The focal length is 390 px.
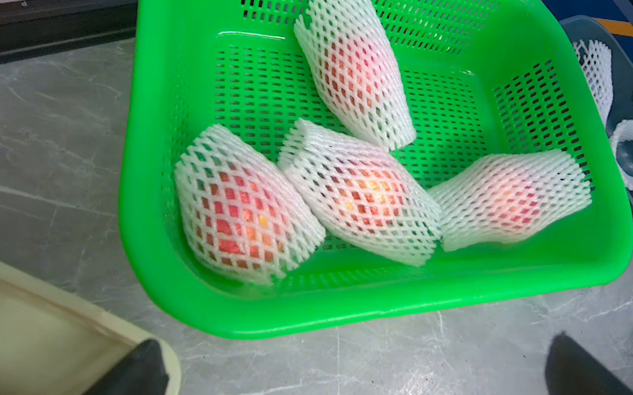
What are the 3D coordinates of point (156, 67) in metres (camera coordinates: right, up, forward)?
(-0.084, 0.066, 0.212)

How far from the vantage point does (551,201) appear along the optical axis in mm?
308

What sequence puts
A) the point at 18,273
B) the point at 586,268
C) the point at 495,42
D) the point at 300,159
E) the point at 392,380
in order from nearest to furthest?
the point at 18,273 < the point at 300,159 < the point at 586,268 < the point at 392,380 < the point at 495,42

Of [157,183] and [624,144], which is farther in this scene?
[624,144]

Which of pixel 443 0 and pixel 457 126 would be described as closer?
pixel 443 0

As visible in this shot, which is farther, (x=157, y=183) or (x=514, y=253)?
(x=514, y=253)

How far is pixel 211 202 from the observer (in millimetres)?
232

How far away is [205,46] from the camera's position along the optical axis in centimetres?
32.1

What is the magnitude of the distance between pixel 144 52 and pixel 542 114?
1.158ft

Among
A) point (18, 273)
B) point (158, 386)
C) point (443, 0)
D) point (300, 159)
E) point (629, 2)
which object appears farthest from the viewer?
point (629, 2)

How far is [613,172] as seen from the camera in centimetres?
31.1

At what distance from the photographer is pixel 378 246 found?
0.290m

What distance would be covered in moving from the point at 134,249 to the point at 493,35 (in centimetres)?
37.2

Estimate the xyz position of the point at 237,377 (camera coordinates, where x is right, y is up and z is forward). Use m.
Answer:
(-0.049, -0.106, 0.280)

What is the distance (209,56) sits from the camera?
324mm

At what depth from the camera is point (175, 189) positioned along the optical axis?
24.3 cm

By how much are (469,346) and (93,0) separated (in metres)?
0.380

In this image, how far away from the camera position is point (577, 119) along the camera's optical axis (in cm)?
33.0

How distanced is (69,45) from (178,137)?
0.397ft

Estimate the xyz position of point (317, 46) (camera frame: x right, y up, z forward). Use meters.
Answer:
(0.001, 0.116, 0.308)

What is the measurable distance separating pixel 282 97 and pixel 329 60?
56 mm

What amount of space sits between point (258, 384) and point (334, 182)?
134mm

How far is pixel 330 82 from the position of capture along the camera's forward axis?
12.02 inches
